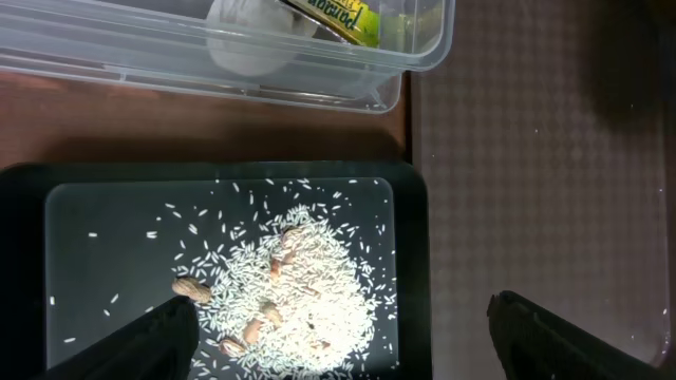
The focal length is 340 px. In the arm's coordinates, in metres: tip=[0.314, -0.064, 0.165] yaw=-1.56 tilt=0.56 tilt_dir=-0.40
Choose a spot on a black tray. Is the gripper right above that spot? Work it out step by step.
Black tray: pixel (86, 191)
Going straight down, the gripper lands at: (284, 247)
Error right in the picture ≈ -0.136 m
Error up in the picture ≈ 0.039 m
Picture right, in the arm's axes = (cos(yaw), sin(yaw)) = (cos(-1.56), sin(-1.56)) = (0.011, -1.000)
Picture up, in the arm's axes = (-sin(yaw), cos(yaw)) = (1.000, 0.011)
Move = error right × picture right + error up × picture up = -0.136 × (0.011, -1.000) + 0.039 × (1.000, 0.011) = (0.038, 0.136) m
Goal = tip + move = (0.314, -0.064) + (0.038, 0.136) = (0.352, 0.072) m
Distance to move = √(0.038² + 0.136²) = 0.141 m
Lined up (within 0.02 m)? 0.141 ≥ 0.02, so no
